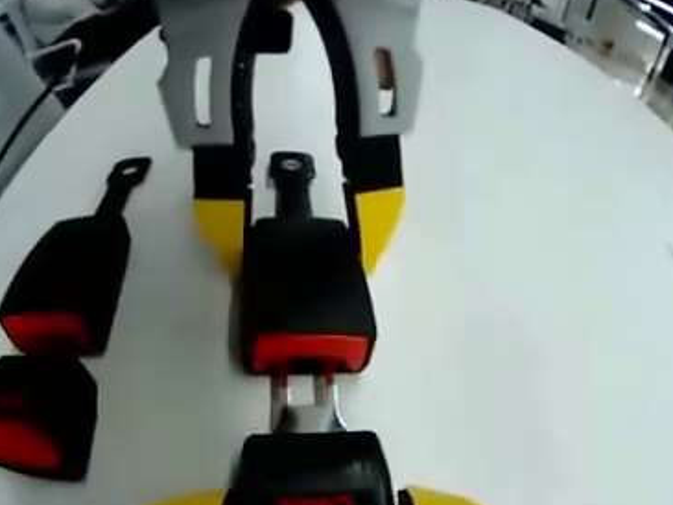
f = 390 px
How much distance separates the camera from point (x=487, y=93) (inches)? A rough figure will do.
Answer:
17
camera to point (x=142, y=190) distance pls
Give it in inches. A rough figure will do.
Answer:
9
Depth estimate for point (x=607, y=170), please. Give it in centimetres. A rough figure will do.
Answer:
36
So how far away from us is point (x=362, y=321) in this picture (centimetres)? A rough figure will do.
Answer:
14
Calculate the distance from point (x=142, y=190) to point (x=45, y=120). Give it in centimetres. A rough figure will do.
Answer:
19
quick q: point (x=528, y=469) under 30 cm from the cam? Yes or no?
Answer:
Yes.
